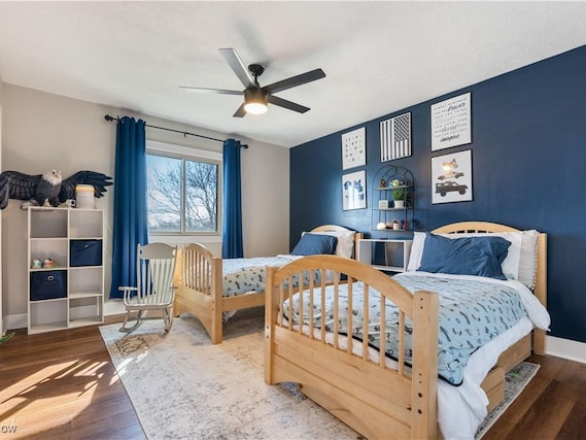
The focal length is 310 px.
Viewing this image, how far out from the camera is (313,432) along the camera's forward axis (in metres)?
1.58

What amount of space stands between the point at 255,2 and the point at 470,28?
5.19ft

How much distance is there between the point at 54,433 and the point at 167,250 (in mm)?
2034

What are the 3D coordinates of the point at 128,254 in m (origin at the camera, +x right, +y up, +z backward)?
(-2.02, -0.42, -3.75)

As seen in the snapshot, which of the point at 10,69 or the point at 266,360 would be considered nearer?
the point at 266,360

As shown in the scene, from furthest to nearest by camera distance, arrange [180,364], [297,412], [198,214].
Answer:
1. [198,214]
2. [180,364]
3. [297,412]

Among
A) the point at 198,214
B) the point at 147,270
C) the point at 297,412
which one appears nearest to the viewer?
the point at 297,412

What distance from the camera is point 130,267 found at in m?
3.75

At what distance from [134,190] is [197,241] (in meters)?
1.13

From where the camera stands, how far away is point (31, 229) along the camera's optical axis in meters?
3.28

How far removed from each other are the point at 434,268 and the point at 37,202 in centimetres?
401

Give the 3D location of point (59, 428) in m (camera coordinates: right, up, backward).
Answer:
(-1.22, -1.09, -1.59)

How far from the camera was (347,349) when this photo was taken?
61.7 inches

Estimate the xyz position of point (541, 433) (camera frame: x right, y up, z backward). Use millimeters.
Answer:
(1284, -1103, -1618)

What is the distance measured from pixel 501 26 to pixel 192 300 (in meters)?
3.58

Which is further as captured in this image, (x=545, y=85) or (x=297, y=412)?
(x=545, y=85)

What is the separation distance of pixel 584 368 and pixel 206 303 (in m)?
3.12

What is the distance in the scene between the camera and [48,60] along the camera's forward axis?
277cm

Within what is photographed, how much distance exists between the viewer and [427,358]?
1.24m

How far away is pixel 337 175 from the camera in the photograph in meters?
4.75

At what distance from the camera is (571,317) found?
2585 millimetres

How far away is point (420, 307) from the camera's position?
127 cm

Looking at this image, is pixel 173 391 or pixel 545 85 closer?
pixel 173 391
